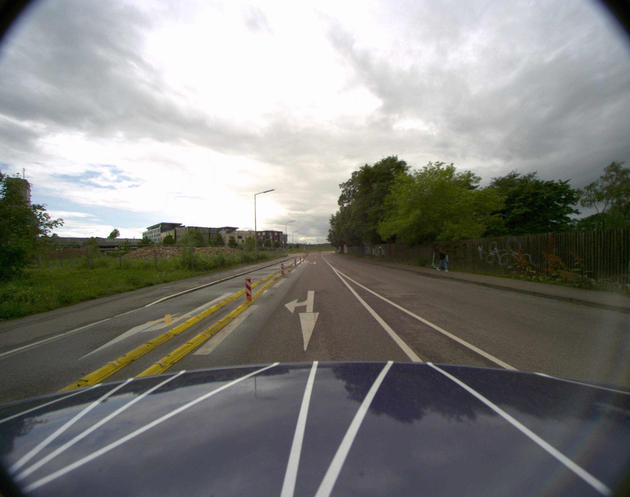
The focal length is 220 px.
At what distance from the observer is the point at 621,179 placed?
46.4m

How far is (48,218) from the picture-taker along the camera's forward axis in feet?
37.2

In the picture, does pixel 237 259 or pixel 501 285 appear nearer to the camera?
pixel 501 285

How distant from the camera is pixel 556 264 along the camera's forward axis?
8155mm

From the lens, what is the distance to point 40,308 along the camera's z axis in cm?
595

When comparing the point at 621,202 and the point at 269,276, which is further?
the point at 621,202

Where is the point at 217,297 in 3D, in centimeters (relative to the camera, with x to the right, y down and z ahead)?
(-362, 172, 809)

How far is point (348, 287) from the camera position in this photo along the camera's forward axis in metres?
9.58

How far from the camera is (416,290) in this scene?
9.04 m

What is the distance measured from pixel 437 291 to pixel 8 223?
1949 cm

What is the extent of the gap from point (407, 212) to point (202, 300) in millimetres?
14879

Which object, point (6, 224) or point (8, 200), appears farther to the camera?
point (8, 200)

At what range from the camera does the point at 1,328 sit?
5.04 m

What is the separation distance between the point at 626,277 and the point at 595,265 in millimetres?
804

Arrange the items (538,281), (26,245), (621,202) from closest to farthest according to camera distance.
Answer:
(538,281) < (26,245) < (621,202)

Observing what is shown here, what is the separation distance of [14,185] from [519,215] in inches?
2712

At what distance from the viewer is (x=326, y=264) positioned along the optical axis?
24.0m

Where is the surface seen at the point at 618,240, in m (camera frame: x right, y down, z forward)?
(9.85, -0.34, 7.21)

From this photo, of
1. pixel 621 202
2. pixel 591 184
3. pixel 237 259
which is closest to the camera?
pixel 237 259

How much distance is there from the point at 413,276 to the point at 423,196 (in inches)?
352

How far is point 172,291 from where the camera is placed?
9077 millimetres

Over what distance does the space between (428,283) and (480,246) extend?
15.3 ft

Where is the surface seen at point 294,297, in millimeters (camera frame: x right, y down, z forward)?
(-777, 1653, 7784)
